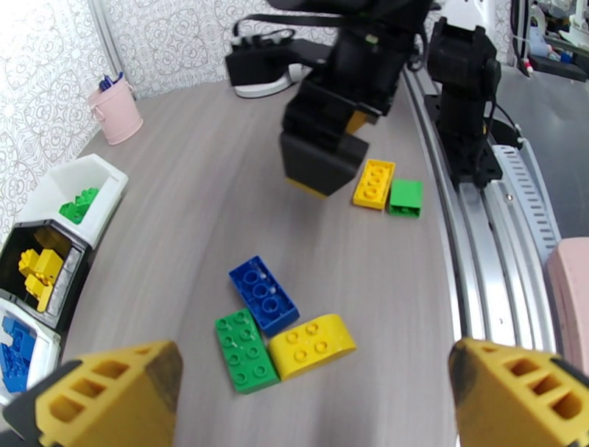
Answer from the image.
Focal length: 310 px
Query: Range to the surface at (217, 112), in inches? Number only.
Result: 20.0
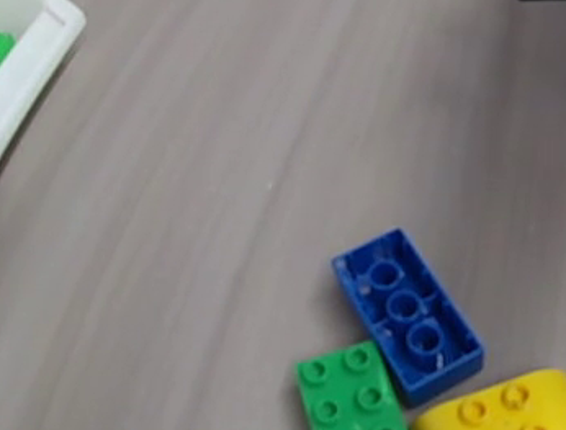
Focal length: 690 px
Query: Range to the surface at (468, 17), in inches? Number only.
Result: 14.7
